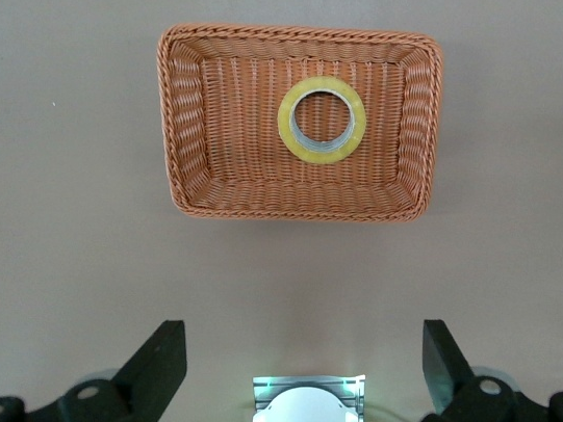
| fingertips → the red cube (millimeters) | Not in view. |
